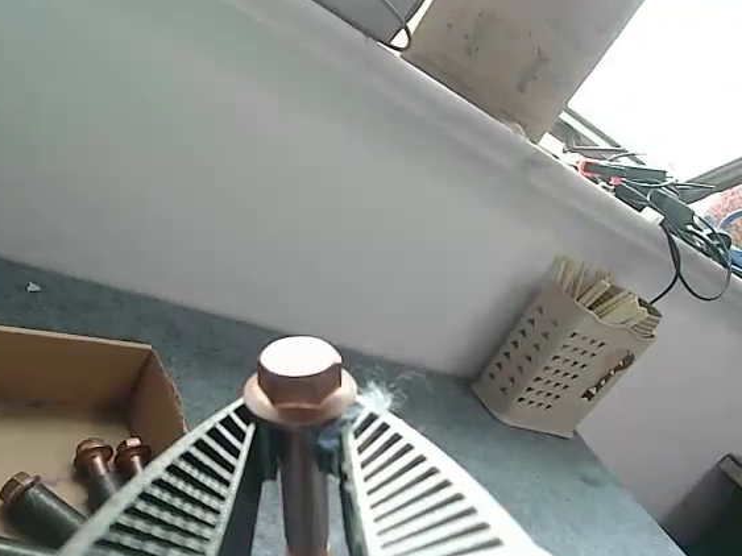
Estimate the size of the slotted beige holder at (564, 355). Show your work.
Real size ≈ 15.1 cm
Opposite edges: (515, 426), (596, 317)
Size in the image = √((596 - 515)² + (426 - 317)²) = 136 px
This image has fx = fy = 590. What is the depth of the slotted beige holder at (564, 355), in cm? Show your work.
Distance from the camera = focal length × real size / size in the image = 590 × 15.1 / 136 = 65.5 cm
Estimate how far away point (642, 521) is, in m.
0.639
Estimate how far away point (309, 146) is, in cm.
47.5
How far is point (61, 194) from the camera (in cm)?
43.9
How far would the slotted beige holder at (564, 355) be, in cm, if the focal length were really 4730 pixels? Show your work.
Distance from the camera = focal length × real size / size in the image = 4730 × 15.1 / 136 = 525.2 cm
